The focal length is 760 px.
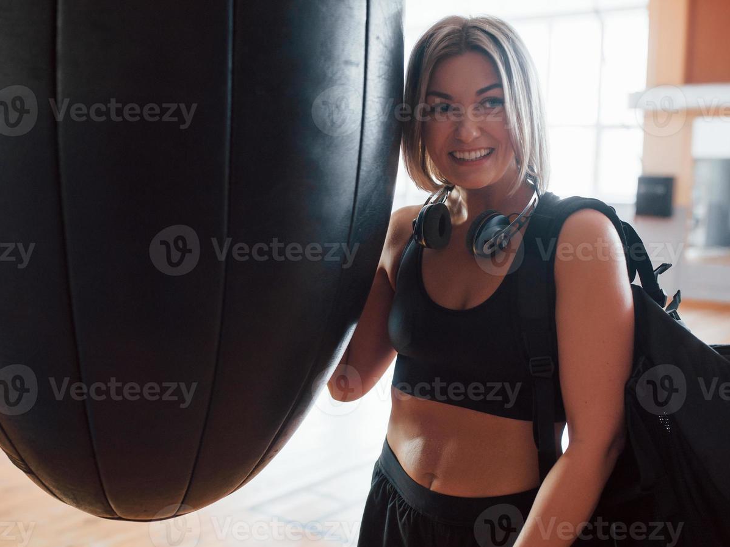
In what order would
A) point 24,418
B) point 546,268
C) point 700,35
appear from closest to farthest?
point 24,418 → point 546,268 → point 700,35

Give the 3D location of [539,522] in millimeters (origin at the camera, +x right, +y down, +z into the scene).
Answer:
(198, 283, 865)

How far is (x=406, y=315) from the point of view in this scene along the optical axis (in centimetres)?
102

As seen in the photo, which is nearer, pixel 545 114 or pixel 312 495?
pixel 545 114

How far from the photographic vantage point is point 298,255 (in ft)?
2.05

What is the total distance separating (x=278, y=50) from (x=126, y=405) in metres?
0.31

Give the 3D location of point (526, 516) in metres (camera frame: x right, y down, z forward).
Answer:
(0.21, 0.31, 0.97)

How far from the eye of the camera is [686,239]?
8.14 meters

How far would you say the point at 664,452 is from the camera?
32.2 inches

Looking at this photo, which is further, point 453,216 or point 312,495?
point 312,495

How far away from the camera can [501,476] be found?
98cm

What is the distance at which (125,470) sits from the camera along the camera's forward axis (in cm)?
66

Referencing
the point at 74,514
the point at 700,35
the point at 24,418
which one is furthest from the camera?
the point at 700,35

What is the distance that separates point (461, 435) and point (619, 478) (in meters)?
0.21

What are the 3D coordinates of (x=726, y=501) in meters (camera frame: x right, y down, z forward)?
(0.36, 0.23, 0.76)

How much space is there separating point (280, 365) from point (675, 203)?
27.0 ft

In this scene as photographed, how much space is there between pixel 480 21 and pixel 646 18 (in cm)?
880

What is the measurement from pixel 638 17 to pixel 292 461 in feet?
25.2

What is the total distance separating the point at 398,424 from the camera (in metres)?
1.10

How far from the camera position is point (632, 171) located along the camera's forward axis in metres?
9.28

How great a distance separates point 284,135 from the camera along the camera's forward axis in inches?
23.2

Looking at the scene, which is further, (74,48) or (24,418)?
(24,418)

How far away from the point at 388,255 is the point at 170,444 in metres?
0.56
